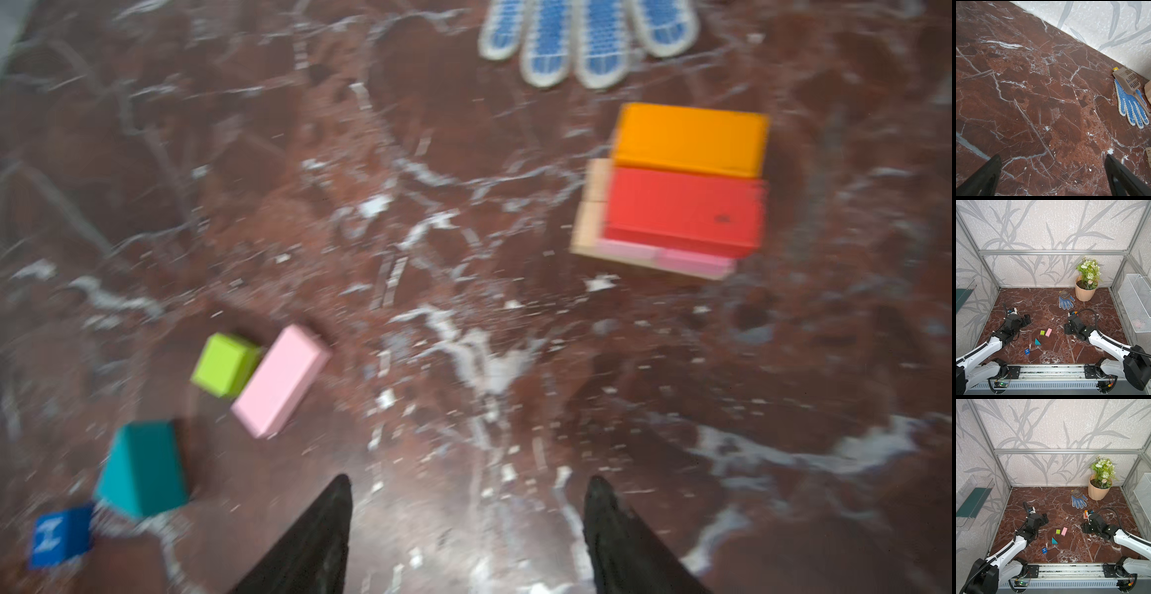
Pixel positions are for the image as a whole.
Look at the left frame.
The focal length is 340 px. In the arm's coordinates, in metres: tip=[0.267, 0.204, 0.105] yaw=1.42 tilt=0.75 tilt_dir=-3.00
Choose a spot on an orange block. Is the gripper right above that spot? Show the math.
Orange block: pixel (690, 139)
Spot straight below the gripper: (506, 440)
Gap right in the picture ≈ 0.093 m
Gap up in the picture ≈ 0.127 m
Picture right, in the arm's axes = (cos(yaw), sin(yaw)) = (cos(1.42), sin(1.42)) = (0.150, 0.989)
Picture up, in the arm's axes = (-sin(yaw), cos(yaw)) = (-0.989, 0.150)
Move = gap right × picture right + gap up × picture up = 0.093 × (0.150, 0.989) + 0.127 × (-0.989, 0.150) = (-0.112, 0.111) m
New position = tip + move = (0.267, 0.204) + (-0.112, 0.111) = (0.155, 0.315) m
Length of the move = √((-0.112)² + 0.111²) = 0.158 m
Lined up (within 0.02 m)? 0.158 ≥ 0.02, so no
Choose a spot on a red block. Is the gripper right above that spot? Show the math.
Red block: pixel (682, 211)
Spot straight below the gripper: (506, 440)
Gap right in the picture ≈ 0.086 m
Gap up in the picture ≈ 0.096 m
Picture right, in the arm's axes = (cos(yaw), sin(yaw)) = (cos(1.42), sin(1.42)) = (0.150, 0.989)
Picture up, in the arm's axes = (-sin(yaw), cos(yaw)) = (-0.989, 0.150)
Move = gap right × picture right + gap up × picture up = 0.086 × (0.150, 0.989) + 0.096 × (-0.989, 0.150) = (-0.082, 0.099) m
New position = tip + move = (0.267, 0.204) + (-0.082, 0.099) = (0.185, 0.303) m
Length of the move = √((-0.082)² + 0.099²) = 0.129 m
Lined up (within 0.02 m)? 0.129 ≥ 0.02, so no
